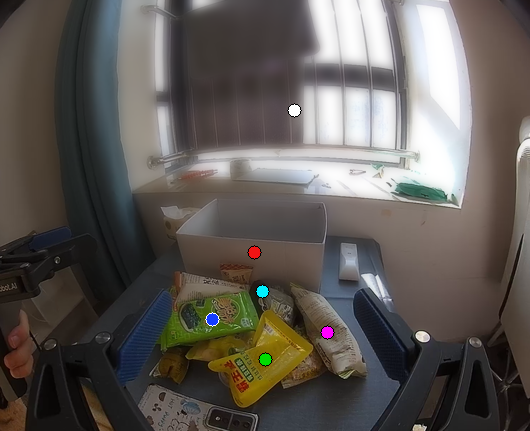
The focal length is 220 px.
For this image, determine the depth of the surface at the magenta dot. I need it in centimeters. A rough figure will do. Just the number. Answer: 27
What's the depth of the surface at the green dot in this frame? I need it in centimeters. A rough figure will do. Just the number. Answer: 23
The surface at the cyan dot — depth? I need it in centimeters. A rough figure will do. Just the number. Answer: 34
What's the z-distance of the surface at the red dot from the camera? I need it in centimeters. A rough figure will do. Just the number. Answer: 39
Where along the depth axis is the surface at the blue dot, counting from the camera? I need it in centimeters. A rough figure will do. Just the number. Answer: 29
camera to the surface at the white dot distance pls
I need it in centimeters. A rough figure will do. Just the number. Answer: 93
